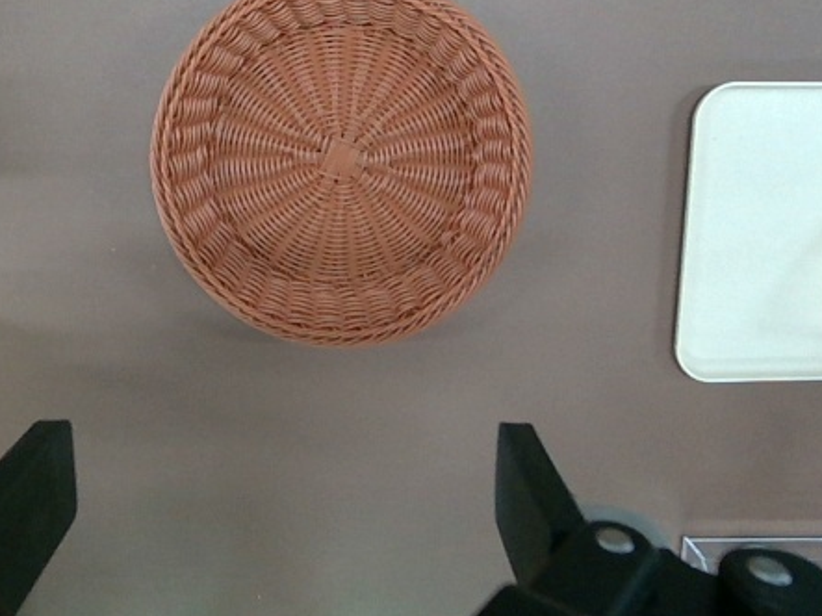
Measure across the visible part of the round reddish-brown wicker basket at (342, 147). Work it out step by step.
Physical size ≈ 28.9 cm
Opposite edges: (151, 156), (529, 156)
Size in pixels = 529 − 151 = 378 px
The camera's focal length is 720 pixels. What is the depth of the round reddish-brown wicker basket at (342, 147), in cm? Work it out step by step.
Depth = focal length × physical size / size in pixels = 720 × 28.9 / 378 = 55.0 cm
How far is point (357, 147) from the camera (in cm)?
59.5
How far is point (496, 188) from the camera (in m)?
0.574
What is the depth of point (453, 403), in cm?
64.8
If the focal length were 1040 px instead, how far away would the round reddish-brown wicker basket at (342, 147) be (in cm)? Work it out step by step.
Depth = focal length × physical size / size in pixels = 1040 × 28.9 / 378 = 79.5 cm
